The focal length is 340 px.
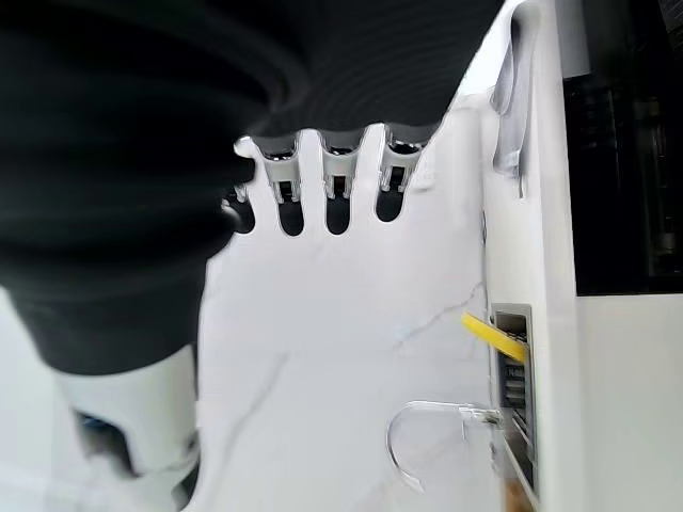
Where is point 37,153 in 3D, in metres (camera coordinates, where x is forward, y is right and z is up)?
(0.109, -0.093, 0.038)

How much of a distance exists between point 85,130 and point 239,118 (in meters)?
0.061

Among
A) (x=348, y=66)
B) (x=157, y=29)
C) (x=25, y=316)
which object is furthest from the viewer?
(x=25, y=316)

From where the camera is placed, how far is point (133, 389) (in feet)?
0.567

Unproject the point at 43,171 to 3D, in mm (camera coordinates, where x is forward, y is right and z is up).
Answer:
(110, -92, 33)

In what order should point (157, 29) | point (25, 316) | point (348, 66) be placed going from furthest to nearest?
1. point (25, 316)
2. point (348, 66)
3. point (157, 29)

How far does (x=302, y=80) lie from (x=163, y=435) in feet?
0.630

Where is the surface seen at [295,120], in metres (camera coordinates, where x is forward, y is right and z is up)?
(0.098, -0.009, 0.044)

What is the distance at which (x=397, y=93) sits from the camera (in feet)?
0.309

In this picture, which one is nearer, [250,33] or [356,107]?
[250,33]

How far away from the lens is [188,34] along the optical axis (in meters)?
0.063

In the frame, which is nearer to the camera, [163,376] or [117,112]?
[117,112]

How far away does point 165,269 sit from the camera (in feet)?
0.329

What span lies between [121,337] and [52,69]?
0.109 metres

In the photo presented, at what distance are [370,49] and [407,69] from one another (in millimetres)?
13

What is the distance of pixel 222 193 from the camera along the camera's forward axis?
0.318 ft

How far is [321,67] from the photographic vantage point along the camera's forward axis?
0.277ft

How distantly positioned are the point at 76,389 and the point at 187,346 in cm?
6.0

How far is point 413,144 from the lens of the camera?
11.8cm

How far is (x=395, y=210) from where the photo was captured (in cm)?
16.2

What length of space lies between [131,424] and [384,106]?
0.631ft

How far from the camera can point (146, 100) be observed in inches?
3.08
